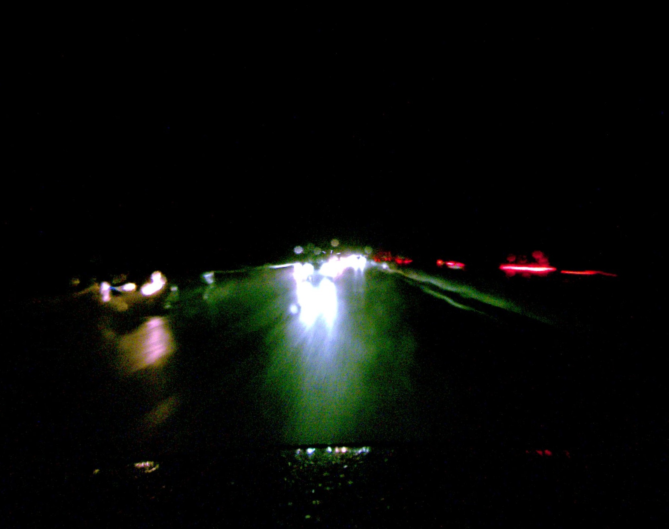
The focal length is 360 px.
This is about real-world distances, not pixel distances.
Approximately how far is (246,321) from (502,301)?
21.9ft

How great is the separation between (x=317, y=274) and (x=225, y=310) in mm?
16284

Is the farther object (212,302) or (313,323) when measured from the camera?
(212,302)

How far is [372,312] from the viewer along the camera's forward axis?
1065cm

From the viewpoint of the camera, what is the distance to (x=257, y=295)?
17.6 meters

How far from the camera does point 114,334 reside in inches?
364

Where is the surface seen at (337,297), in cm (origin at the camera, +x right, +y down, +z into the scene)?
(13, 139, 1531)

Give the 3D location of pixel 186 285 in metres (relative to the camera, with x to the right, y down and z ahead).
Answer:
(-5.52, 0.79, 14.02)

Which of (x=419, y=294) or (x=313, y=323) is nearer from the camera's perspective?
(x=313, y=323)

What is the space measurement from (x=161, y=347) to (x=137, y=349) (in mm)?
425

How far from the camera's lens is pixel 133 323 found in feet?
35.1

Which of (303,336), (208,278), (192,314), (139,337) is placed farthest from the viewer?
(208,278)

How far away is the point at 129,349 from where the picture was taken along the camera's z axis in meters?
7.53

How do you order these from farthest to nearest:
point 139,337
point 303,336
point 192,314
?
point 192,314 > point 139,337 > point 303,336

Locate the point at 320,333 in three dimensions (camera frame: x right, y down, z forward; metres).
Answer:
(-0.30, 1.54, 8.15)

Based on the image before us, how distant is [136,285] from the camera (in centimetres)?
1229

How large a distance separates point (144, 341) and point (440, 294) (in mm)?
9891

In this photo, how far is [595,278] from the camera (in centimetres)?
1752

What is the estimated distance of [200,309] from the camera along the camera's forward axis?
43.1 ft

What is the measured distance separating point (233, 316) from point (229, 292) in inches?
336

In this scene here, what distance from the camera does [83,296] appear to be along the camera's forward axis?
2123cm

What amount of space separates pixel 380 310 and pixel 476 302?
9.34ft
